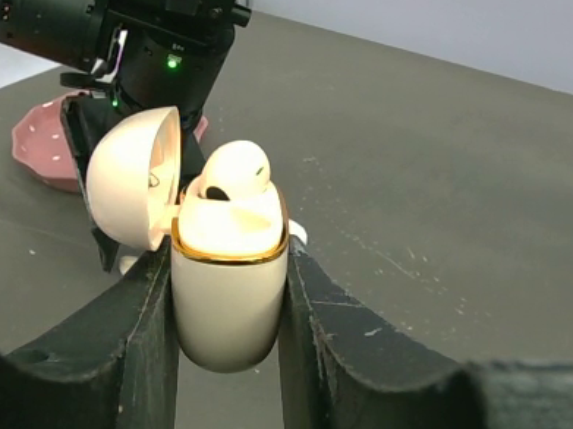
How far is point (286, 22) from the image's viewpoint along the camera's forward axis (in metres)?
0.892

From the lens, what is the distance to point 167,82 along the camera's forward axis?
30.2cm

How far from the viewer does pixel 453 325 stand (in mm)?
413

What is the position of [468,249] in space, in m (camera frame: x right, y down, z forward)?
(0.144, 0.027, 0.479)

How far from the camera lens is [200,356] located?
10.8 centimetres

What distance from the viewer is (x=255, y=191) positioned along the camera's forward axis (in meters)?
0.124

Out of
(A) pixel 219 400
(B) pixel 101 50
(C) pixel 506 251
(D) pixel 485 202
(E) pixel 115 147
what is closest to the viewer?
(E) pixel 115 147

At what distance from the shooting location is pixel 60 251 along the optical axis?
44.8 cm

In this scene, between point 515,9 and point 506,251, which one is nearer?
point 506,251

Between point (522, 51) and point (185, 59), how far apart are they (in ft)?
2.041

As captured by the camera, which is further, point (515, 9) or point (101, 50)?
point (515, 9)

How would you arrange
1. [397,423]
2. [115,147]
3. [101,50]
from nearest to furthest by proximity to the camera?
[397,423] → [115,147] → [101,50]

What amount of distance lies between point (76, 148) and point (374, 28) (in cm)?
64.0

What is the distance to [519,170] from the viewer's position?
576mm

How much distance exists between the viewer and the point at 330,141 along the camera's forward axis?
604 millimetres

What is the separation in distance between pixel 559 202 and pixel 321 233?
8.69 inches

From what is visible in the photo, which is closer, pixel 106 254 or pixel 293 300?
pixel 293 300

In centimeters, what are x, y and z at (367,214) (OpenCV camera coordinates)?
(6.9, -0.1, 50.9)

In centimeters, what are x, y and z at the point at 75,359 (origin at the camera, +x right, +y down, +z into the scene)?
(-2.7, 1.9, 7.2)

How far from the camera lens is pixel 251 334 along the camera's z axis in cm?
10.6

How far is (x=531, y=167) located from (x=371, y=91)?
0.209 meters

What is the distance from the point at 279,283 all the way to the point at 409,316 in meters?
0.329

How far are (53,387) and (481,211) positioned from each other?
0.512 meters
